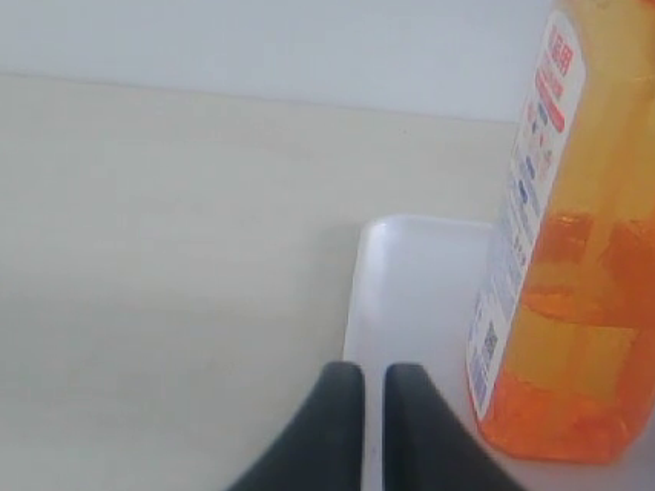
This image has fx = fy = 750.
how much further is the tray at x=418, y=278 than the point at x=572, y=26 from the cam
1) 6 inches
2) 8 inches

2) 8 inches

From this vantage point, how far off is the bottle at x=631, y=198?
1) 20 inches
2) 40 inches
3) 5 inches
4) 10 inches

4) 10 inches

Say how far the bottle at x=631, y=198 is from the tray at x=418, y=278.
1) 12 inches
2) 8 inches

2) 8 inches

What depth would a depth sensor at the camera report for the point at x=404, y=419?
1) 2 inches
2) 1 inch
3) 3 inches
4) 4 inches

4) 4 inches

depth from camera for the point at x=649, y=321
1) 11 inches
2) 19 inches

1) 11 inches

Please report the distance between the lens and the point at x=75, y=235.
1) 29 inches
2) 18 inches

2) 18 inches

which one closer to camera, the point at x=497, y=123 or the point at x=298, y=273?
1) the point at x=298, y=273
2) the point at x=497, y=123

1) the point at x=298, y=273

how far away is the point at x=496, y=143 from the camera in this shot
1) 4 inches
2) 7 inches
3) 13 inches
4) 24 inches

4) 24 inches

